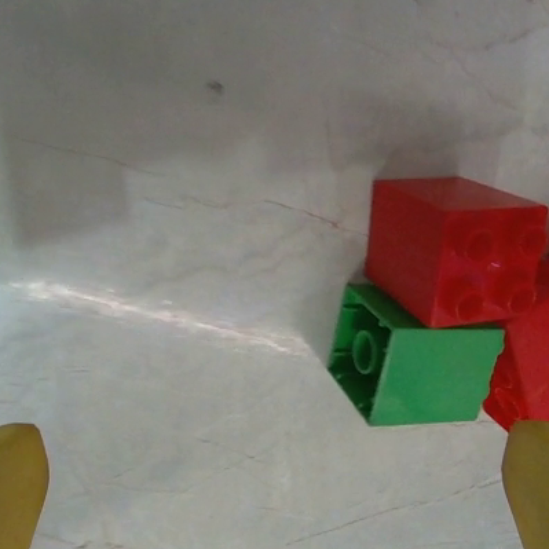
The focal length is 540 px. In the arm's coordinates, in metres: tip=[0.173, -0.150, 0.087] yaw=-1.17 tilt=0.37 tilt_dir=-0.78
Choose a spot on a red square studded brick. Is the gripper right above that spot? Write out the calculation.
Red square studded brick: pixel (456, 249)
Where the gripper would land: (187, 295)
Error right in the image ≈ 0.059 m
Error up in the image ≈ 0.019 m
Image right, in the arm's axes = (cos(yaw), sin(yaw)) = (cos(-1.17), sin(-1.17)) = (0.390, -0.921)
Image up, in the arm's axes = (-sin(yaw), cos(yaw)) = (0.921, 0.390)
Move = error right * image right + error up * image up = 0.059 * (0.390, -0.921) + 0.019 * (0.921, 0.390) = (0.041, -0.047) m
Goal = tip + move = (0.173, -0.150) + (0.041, -0.047) = (0.214, -0.197) m
Length of the move = sqrt(0.041^2 + (-0.047)^2) = 0.062 m
Lined up (within 0.02 m)? 0.062 >= 0.02, so no
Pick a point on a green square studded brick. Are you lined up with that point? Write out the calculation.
Green square studded brick: pixel (414, 362)
Where the gripper would land: (187, 295)
Error right in the image ≈ 0.056 m
Error up in the image ≈ -0.016 m
Image right, in the arm's axes = (cos(yaw), sin(yaw)) = (cos(-1.17), sin(-1.17)) = (0.390, -0.921)
Image up, in the arm's axes = (-sin(yaw), cos(yaw)) = (0.921, 0.390)
Move = error right * image right + error up * image up = 0.056 * (0.390, -0.921) + (-0.016) * (0.921, 0.390) = (0.007, -0.058) m
Goal = tip + move = (0.173, -0.150) + (0.007, -0.058) = (0.180, -0.208) m
Length of the move = sqrt(0.007^2 + (-0.058)^2) = 0.058 m
Lined up (within 0.02 m)? 0.058 >= 0.02, so no
